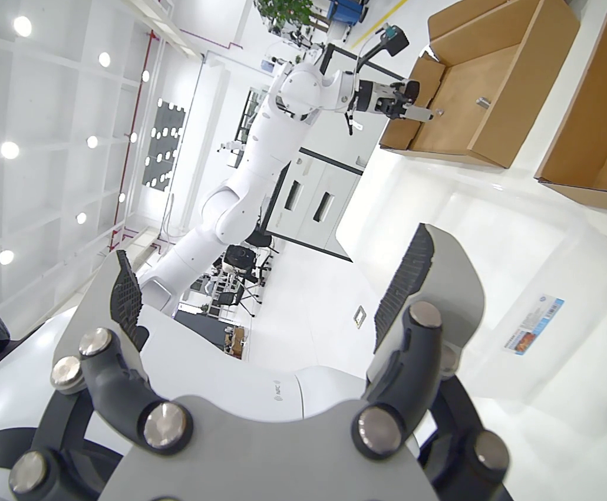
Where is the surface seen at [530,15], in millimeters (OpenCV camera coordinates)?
(324, -330, 375)

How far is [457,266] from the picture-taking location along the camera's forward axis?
3.34 inches

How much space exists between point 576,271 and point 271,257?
4.18m

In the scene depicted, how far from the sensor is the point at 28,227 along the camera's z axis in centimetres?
349.6

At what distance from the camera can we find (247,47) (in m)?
4.88

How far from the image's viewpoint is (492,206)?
0.41 meters

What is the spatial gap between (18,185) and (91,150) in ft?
4.29

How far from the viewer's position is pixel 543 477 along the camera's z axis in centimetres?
26.2

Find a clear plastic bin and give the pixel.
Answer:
(531, 287)

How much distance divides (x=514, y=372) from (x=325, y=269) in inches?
104.90

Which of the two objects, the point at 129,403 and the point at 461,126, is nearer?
the point at 129,403

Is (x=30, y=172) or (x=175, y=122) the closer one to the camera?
(x=30, y=172)

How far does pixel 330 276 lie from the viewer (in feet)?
9.06

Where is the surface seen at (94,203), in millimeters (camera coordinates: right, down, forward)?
(-3865, -849, 4760)

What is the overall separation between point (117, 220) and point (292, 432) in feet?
22.71

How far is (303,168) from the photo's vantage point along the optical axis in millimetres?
1045

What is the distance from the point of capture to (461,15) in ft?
1.93

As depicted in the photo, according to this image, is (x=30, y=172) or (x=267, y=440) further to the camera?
(x=30, y=172)
